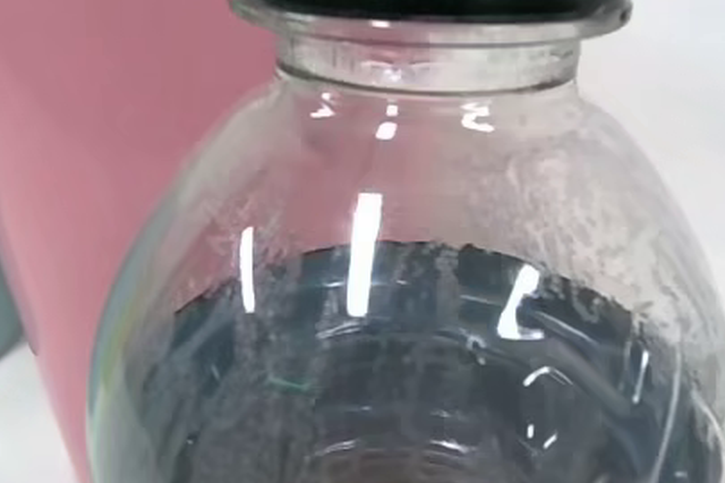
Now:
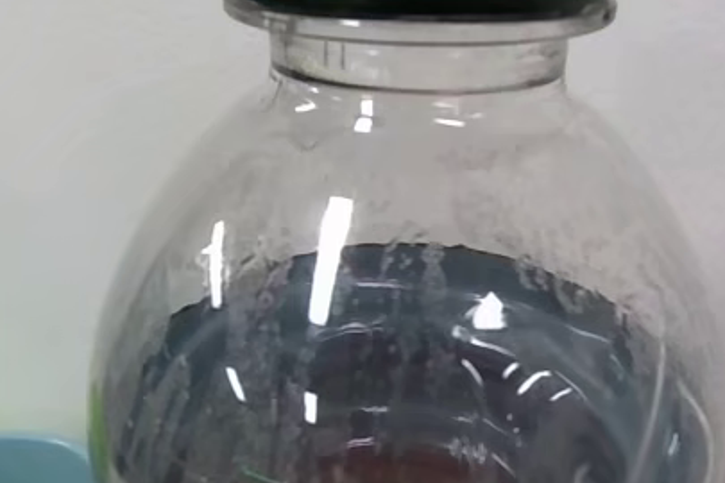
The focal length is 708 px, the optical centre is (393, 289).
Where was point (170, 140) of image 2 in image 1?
out of view
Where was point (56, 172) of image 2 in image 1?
out of view
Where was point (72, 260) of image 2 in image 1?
out of view
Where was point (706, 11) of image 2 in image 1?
out of view
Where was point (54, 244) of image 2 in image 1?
out of view
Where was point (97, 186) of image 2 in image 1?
out of view
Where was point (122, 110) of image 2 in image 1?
out of view
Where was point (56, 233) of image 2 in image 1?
out of view
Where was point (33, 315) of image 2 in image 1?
out of view
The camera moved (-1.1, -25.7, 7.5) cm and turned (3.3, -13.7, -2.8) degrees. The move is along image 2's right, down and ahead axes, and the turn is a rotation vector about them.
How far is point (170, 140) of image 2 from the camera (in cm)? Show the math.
Same point in image 1: out of view, so can't triangulate
Estimated depth ~ 23.9 cm
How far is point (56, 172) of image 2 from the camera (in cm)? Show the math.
Same point in image 1: out of view, so can't triangulate
Estimated depth ~ 27.3 cm
